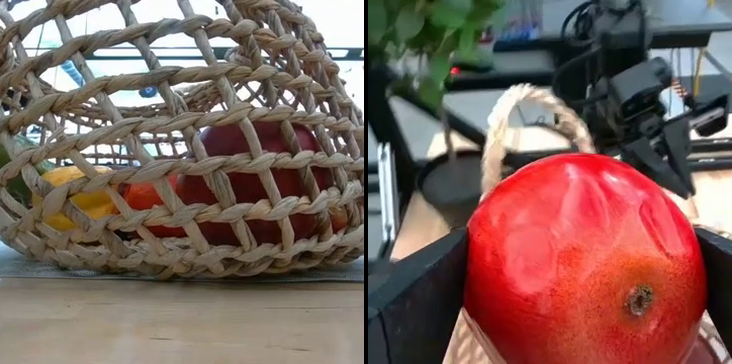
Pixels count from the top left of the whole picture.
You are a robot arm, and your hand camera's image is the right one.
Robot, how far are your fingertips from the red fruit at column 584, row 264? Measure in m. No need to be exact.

0.03m

